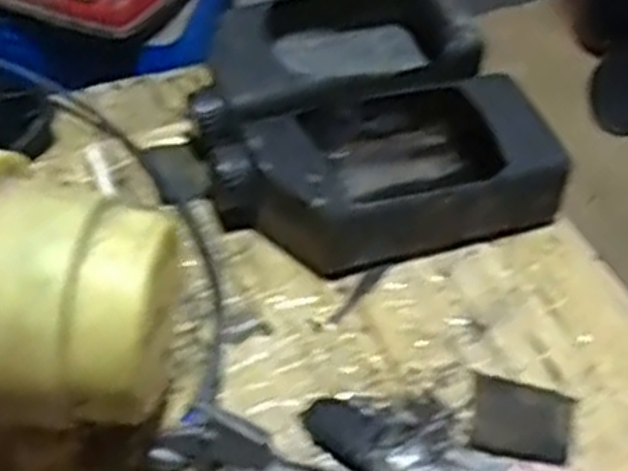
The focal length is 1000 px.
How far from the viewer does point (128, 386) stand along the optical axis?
0.398 m

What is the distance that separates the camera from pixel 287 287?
639mm

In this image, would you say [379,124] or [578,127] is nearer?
[379,124]

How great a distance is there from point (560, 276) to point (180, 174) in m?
0.271

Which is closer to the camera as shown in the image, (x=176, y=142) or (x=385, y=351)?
(x=385, y=351)

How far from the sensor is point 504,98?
692mm

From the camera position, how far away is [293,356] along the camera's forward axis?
618 mm

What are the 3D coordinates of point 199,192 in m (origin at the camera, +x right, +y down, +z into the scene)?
(-0.078, -0.029, 0.688)

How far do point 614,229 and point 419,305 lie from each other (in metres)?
0.947

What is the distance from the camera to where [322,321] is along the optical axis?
0.636 m

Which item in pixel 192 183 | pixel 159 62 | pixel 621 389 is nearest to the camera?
pixel 621 389

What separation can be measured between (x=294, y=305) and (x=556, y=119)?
1.132 m

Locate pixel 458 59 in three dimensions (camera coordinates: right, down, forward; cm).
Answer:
(10.7, -13.0, 73.0)

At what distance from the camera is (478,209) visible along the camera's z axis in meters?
0.652

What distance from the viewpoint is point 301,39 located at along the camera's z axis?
803mm

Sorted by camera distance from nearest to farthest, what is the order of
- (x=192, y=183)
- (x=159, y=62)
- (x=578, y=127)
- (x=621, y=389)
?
(x=621, y=389) → (x=192, y=183) → (x=159, y=62) → (x=578, y=127)

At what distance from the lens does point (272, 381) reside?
0.607 m

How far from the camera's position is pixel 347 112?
0.707 metres

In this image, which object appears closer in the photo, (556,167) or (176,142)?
(556,167)

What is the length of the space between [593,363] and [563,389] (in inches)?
1.18

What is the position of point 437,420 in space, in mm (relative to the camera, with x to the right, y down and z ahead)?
(73, 108, 585)

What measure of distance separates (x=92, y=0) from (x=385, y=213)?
534 millimetres
